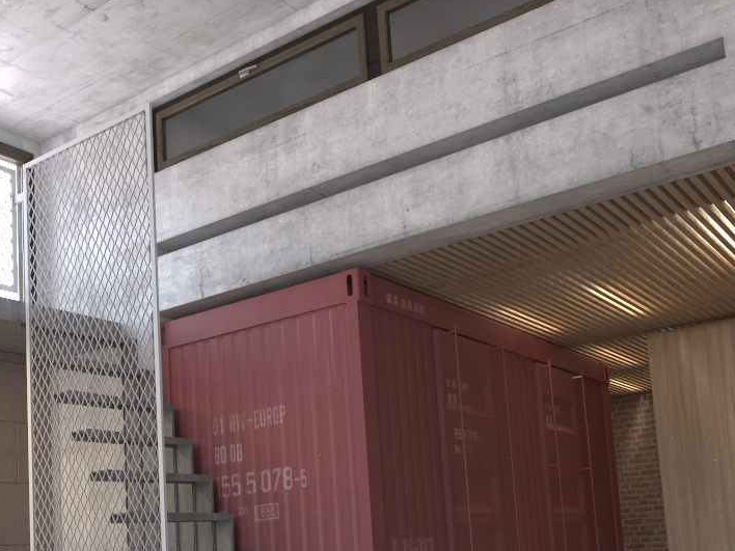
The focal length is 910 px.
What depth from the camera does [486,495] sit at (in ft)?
23.7

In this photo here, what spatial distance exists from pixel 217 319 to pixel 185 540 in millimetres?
1686

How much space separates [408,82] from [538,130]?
103cm

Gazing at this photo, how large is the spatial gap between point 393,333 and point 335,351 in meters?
0.54

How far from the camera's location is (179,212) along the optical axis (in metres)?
7.23

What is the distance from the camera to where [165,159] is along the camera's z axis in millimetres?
7582

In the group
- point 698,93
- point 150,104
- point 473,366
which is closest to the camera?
point 698,93

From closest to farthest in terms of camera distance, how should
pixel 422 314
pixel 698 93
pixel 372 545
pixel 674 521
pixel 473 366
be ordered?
1. pixel 698 93
2. pixel 372 545
3. pixel 422 314
4. pixel 473 366
5. pixel 674 521

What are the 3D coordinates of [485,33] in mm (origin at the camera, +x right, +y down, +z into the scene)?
(705, -1435, 5965)

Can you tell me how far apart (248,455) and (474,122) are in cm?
273

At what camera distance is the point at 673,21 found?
209 inches

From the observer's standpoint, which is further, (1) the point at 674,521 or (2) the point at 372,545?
(1) the point at 674,521

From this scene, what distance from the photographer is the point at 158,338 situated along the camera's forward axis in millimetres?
5647

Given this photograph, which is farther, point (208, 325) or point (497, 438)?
point (497, 438)

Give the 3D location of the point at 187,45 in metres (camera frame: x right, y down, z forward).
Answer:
(-1.36, -1.69, 7.19)

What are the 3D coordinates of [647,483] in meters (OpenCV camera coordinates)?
(3.85, 2.84, 12.46)

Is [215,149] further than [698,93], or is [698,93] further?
[215,149]

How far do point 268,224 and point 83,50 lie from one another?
6.50 ft

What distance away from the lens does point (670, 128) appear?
17.0ft

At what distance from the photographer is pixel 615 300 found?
785 cm

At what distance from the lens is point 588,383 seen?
969cm

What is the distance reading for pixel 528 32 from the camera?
19.0 ft

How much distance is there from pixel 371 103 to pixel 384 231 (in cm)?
89
